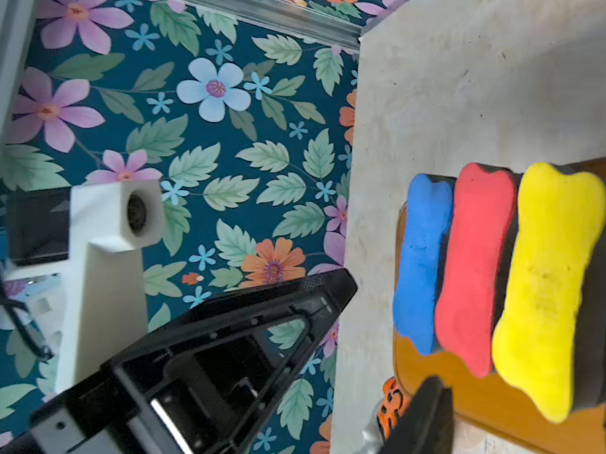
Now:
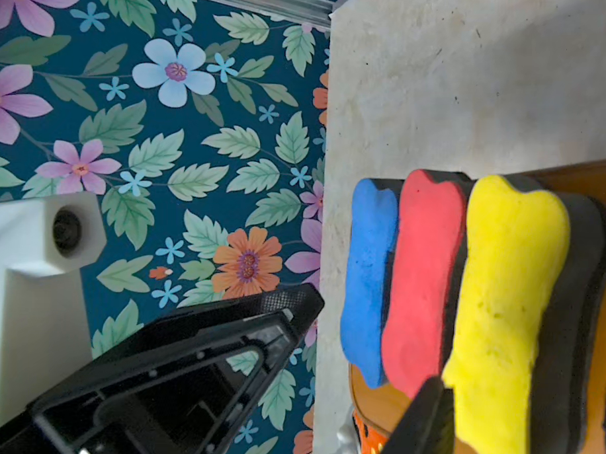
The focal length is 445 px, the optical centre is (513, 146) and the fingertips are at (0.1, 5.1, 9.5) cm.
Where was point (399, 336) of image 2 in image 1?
[453, 305]
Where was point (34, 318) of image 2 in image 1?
[106, 290]
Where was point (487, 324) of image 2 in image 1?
[536, 284]
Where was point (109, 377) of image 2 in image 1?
[175, 337]
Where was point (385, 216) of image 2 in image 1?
[439, 205]
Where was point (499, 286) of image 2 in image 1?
[547, 252]
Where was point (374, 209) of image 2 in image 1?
[428, 199]
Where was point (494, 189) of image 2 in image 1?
[543, 174]
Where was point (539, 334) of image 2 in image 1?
[582, 288]
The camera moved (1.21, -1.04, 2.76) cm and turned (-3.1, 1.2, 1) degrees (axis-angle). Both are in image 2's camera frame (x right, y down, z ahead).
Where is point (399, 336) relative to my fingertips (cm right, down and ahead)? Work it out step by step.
In image 1: (453, 305)
Lens distortion: small
With the camera's turn undone = (453, 305) rotated by (3.1, -1.2, -1) degrees = (447, 280)
Disparity in y = 280 - 336 = -56 px
Pixels from centre = 280 - 146 = 134 px
Depth = (focal length · move down - pixels from centre · move ahead) / disparity = (445 · (-1.04) - 134 · 2.76) / (-56) = (-462.8 - 369.84) / (-56) = -832.64 / (-56) = 14.9 cm
Right of the camera ≈ -3.8 cm
Down from the camera ≈ 6.0 cm
From the fingertips = (right, down, depth) - fingertips = (-3.8, 6.0, 14.9) - (0.1, 5.1, 9.5) = (-3.9, 0.9, 5.4) cm
If I closed now, would that point be between the fingertips? no
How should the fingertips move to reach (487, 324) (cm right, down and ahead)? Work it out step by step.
In image 1: (536, 284)
Lens distortion: small
With the camera's turn undone = (536, 284) rotated by (3.1, -1.2, -1) degrees = (529, 258)
Disparity in y = 258 - 324 = -66 px
Pixels from centre = 258 - 146 = 112 px
Depth = (focal length · move down - pixels from centre · move ahead) / disparity = (445 · (-1.04) - 112 · 2.76) / (-66) = (-462.8 - 309.12) / (-66) = -771.92 / (-66) = 11.7 cm
Right of the camera ≈ -0.7 cm
Down from the camera ≈ 4.4 cm
From the fingertips = (right, down, depth) - fingertips = (-0.7, 4.4, 11.7) - (0.1, 5.1, 9.5) = (-0.8, -0.7, 2.2) cm
If I closed now, would that point be between the fingertips? no
